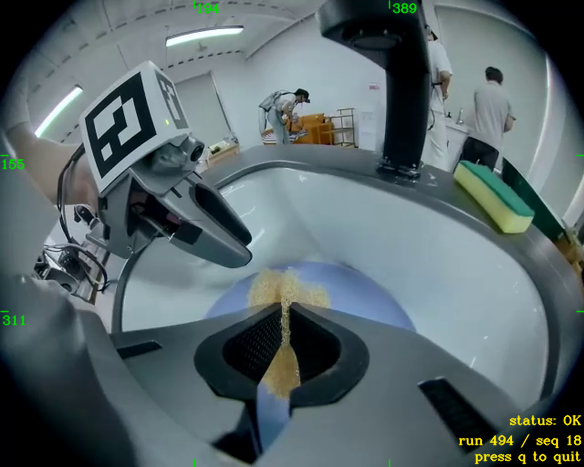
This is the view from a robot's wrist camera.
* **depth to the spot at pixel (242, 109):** 2.54m
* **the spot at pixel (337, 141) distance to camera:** 2.14m
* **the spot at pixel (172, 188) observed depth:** 0.09m
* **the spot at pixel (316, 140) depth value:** 2.03m
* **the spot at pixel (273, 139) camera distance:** 2.65m
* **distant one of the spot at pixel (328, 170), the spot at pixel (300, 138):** the spot at pixel (300, 138)
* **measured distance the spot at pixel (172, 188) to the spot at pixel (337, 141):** 2.78m
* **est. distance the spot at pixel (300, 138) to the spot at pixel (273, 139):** 0.79m
